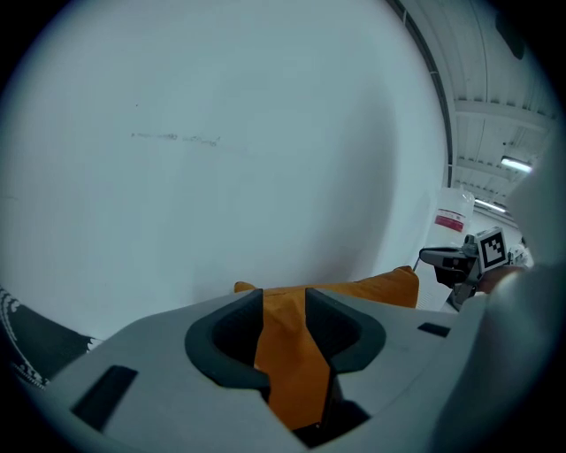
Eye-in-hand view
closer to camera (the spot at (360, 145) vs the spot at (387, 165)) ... the spot at (360, 145)
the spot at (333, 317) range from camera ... 62 mm
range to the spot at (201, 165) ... 128 mm
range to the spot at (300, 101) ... 151 mm
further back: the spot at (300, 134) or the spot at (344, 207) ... the spot at (344, 207)
